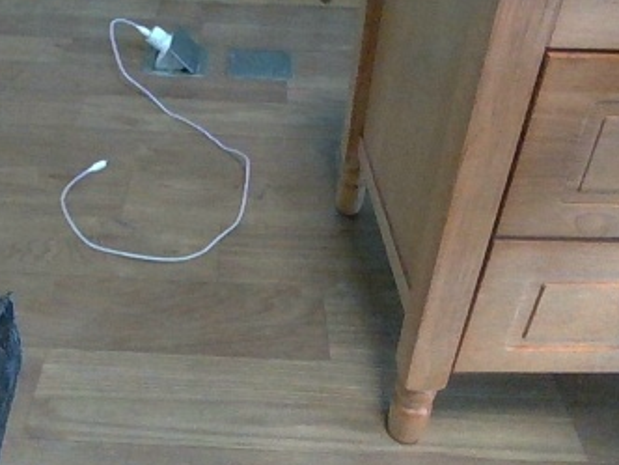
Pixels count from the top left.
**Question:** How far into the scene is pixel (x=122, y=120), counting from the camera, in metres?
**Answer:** ~1.205 m

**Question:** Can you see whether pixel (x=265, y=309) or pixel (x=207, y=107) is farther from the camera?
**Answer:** pixel (x=207, y=107)

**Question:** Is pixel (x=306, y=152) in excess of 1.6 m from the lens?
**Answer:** no

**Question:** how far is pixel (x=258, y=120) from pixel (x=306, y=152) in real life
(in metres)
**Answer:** ~0.125 m

